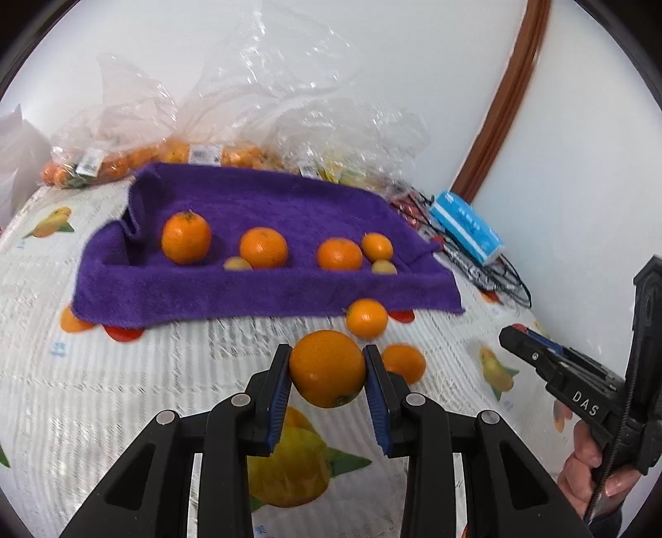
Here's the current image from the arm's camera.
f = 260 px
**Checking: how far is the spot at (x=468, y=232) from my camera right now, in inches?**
16.3 inches.

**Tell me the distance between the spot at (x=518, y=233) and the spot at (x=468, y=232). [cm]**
25.7 centimeters.

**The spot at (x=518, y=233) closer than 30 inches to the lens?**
Yes.

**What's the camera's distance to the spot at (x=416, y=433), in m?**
0.063 meters.

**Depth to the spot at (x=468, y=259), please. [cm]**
39.5 centimeters.

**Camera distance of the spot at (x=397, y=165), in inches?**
13.9 inches.

